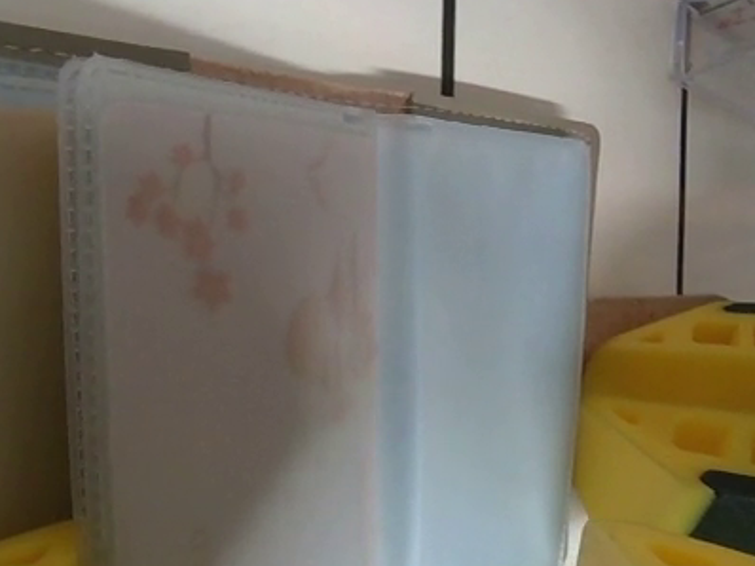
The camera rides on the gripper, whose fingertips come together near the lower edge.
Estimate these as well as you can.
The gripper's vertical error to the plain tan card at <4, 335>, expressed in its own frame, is 0.026 m up.
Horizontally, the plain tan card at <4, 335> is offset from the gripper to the left.
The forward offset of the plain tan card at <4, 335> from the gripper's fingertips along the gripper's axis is 0.010 m.
